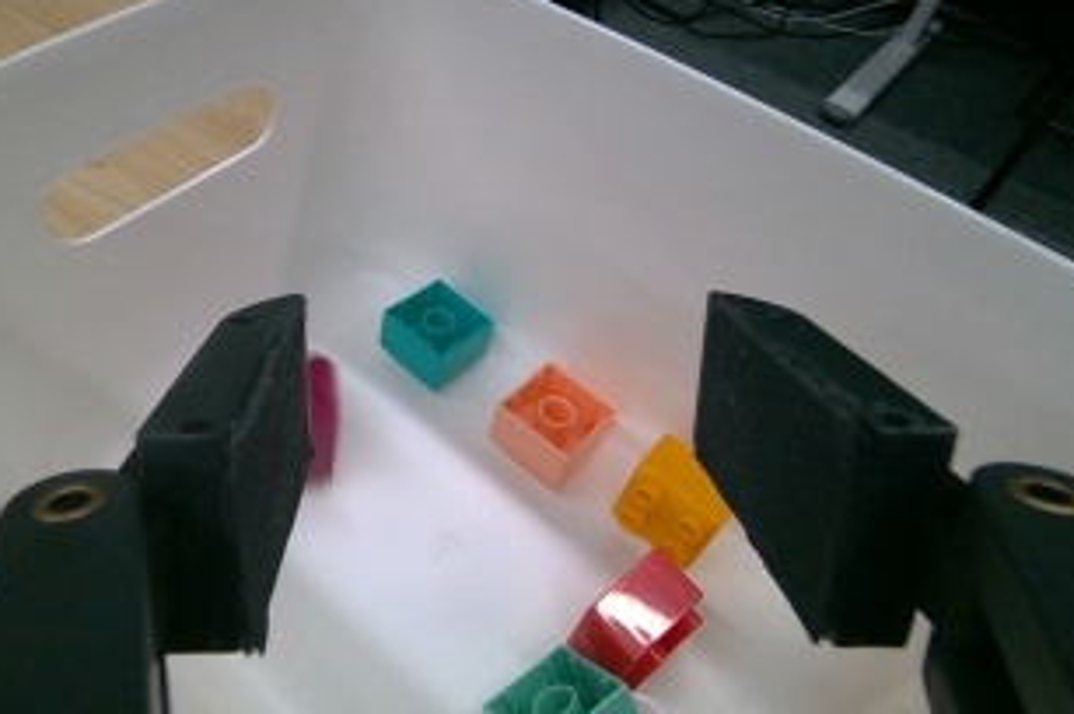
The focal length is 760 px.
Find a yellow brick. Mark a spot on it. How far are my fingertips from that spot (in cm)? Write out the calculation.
Where the fingertips would meet: at (499, 352), depth: about 11.2 cm
Yellow brick: at (669, 498), depth: about 24.2 cm
Forward = object depth - fingertip depth = 24.2 - 11.2 = 13.0 cm
Right of the fingertips: about 6.5 cm
Down from the fingertips: about 5.6 cm
Straight-line distance = sqrt(forward^2 + right^2 + down^2) = sqrt(13.0^2 + 6.5^2 + 5.6^2) = 15.6 cm
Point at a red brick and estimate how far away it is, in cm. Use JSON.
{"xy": [638, 614], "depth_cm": 21.6}
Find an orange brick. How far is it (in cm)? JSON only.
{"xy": [554, 421], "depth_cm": 26.7}
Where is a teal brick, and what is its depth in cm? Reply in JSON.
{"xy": [435, 334], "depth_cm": 28.8}
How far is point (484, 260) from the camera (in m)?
0.292
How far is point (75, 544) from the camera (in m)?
0.059
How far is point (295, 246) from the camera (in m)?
0.302
